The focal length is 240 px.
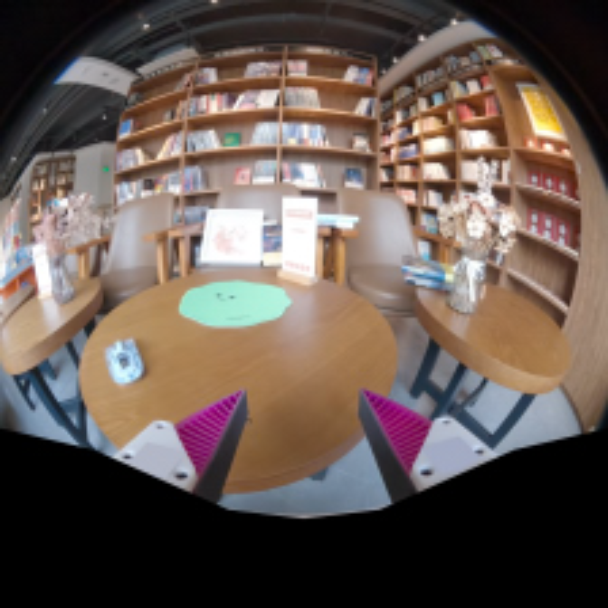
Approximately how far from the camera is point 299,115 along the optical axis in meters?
1.66

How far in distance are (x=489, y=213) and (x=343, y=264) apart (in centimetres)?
63.7

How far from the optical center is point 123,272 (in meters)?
0.98

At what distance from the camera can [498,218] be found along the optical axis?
0.32 meters

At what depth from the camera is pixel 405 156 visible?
2894mm

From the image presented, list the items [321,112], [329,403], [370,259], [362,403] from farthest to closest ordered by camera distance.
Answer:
[321,112]
[370,259]
[329,403]
[362,403]

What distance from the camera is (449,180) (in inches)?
79.79

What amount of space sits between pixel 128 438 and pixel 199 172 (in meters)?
2.20

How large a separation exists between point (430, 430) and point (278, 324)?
34.4 cm

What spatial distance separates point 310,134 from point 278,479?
2.21 metres

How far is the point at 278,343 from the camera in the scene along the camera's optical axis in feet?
1.20

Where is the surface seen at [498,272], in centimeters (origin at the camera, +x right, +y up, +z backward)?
(178.5, 27.9, -161.9)

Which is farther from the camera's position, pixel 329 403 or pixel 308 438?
pixel 329 403

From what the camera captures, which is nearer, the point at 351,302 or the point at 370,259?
the point at 351,302

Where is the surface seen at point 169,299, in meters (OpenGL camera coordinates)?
(-0.311, 0.007, -0.486)

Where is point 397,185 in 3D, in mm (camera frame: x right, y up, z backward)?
(1567, 1970, -3428)

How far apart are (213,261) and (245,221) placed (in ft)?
0.85

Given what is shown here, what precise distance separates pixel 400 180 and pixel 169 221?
341.2 cm

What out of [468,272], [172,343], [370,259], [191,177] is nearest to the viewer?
[172,343]

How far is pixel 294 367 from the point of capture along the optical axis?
31.5 centimetres

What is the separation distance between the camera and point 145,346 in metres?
0.33

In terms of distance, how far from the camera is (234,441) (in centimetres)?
11.4

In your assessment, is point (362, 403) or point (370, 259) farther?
point (370, 259)
